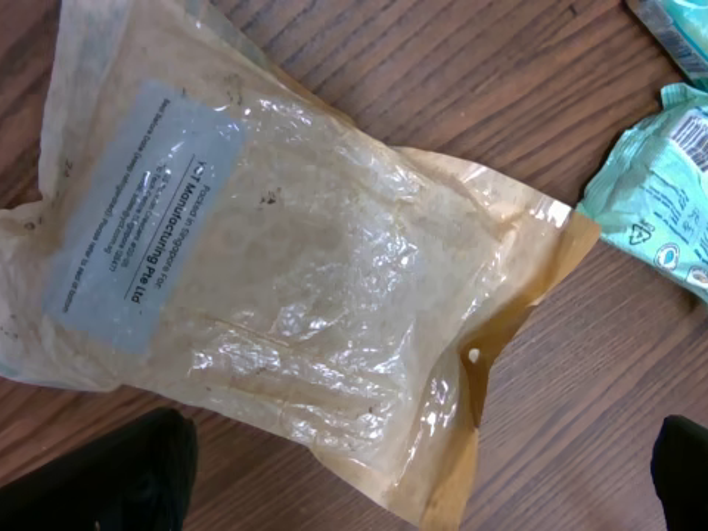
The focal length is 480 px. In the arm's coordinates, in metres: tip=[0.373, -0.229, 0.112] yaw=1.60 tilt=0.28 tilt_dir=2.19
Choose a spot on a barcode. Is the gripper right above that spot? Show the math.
Barcode: pixel (695, 137)
Where the gripper would land: (365, 294)
Gap right in the image ~ 0.142 m
Gap up in the image ~ 0.055 m
Image right, in the arm's axes = (cos(yaw), sin(yaw)) = (cos(1.60), sin(1.60)) = (-0.029, 1.000)
Image up, in the arm's axes = (-sin(yaw), cos(yaw)) = (-1.000, -0.029)
Move = gap right * image right + gap up * image up = 0.142 * (-0.029, 1.000) + 0.055 * (-1.000, -0.029) = (-0.059, 0.140) m
Target = tip + move = (0.373, -0.229) + (-0.059, 0.140) = (0.314, -0.089) m
Distance to move = sqrt((-0.059)**2 + 0.140**2) = 0.152 m
Lined up (within 0.02 m)? 0.152 >= 0.02, so no
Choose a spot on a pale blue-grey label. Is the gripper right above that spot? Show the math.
Pale blue-grey label: pixel (164, 164)
Where the gripper would land: (365, 294)
Gap right in the image ~ -0.060 m
Gap up in the image ~ 0.047 m
Image right, in the arm's axes = (cos(yaw), sin(yaw)) = (cos(1.60), sin(1.60)) = (-0.029, 1.000)
Image up, in the arm's axes = (-sin(yaw), cos(yaw)) = (-1.000, -0.029)
Move = gap right * image right + gap up * image up = -0.060 * (-0.029, 1.000) + 0.047 * (-1.000, -0.029) = (-0.045, -0.061) m
Target = tip + move = (0.373, -0.229) + (-0.045, -0.061) = (0.328, -0.290) m
Distance to move = sqrt((-0.045)**2 + (-0.061)**2) = 0.076 m
Lined up (within 0.02 m)? 0.076 >= 0.02, so no
